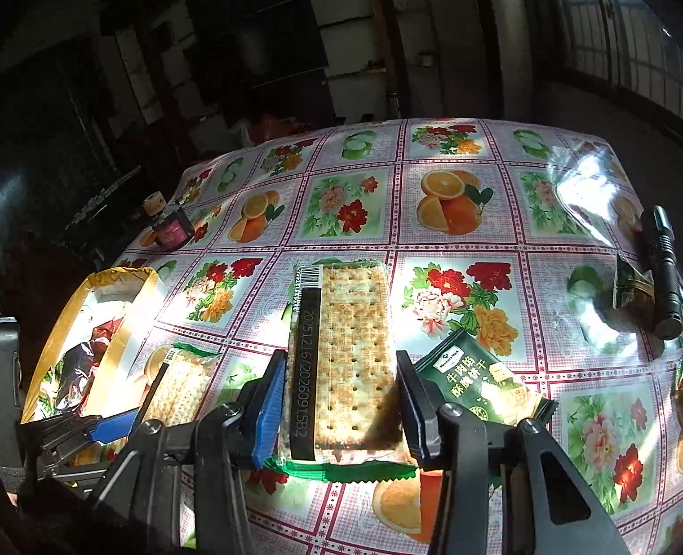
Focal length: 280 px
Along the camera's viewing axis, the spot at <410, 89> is 5 ft out.
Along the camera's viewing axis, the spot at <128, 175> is 5 ft out.
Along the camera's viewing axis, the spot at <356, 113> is 6 ft out.
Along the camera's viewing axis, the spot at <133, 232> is 5 ft out.
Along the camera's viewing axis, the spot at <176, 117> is 7 ft out.
